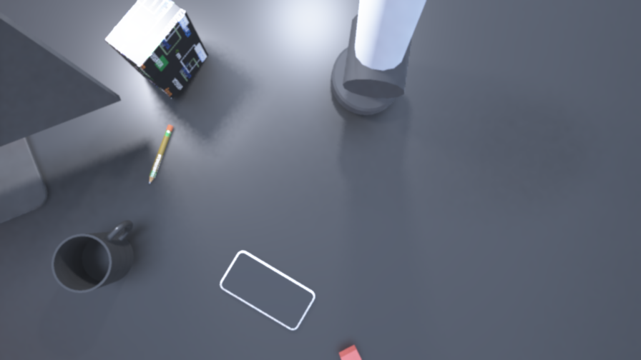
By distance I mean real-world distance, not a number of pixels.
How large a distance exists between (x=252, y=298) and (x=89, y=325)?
262mm

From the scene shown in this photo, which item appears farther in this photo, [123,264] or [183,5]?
[183,5]

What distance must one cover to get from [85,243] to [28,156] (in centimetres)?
16.7

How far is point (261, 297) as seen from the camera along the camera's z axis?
0.770 metres

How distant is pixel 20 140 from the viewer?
765mm

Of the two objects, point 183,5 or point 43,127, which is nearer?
point 43,127

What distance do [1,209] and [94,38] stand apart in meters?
0.313

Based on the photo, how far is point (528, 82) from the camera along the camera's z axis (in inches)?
32.79

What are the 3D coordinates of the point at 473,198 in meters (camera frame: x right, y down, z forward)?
(0.261, 0.032, 0.811)

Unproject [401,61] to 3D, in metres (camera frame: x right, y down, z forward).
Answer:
(0.111, -0.162, 0.652)

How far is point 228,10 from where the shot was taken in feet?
2.663

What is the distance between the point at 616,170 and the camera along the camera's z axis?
32.68 inches

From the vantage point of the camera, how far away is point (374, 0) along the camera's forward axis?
1.515 ft

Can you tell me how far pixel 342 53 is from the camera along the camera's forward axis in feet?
2.565

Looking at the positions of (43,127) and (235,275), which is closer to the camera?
(43,127)

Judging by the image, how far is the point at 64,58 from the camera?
0.521 metres

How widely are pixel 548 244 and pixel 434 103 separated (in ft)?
1.010
